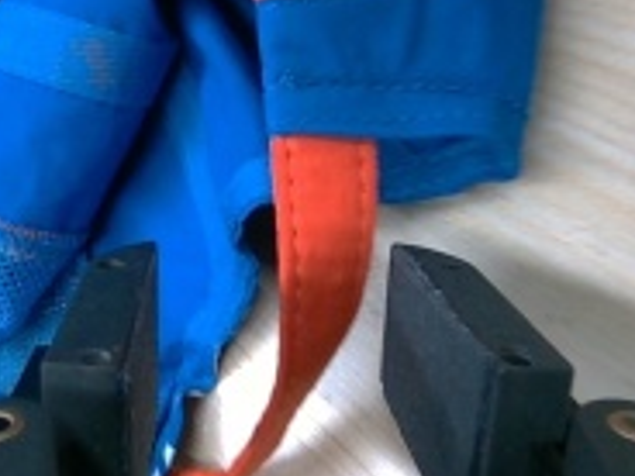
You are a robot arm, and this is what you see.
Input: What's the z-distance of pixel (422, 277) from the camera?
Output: roughly 3.5 inches
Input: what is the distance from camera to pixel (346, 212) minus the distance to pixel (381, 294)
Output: roughly -1.2 inches
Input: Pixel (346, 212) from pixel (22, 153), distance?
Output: roughly 3.0 inches
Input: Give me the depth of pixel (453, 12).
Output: roughly 4.4 inches
